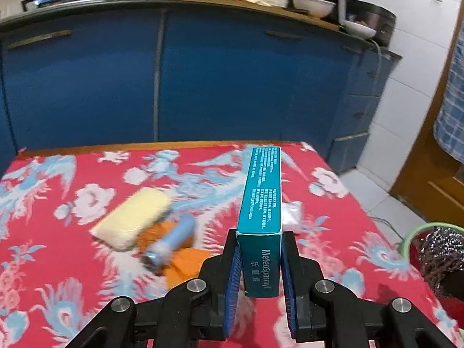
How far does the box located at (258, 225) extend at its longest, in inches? 3.3 inches
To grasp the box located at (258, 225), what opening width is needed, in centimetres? 1.7 centimetres
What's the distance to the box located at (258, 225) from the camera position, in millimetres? 97 millimetres
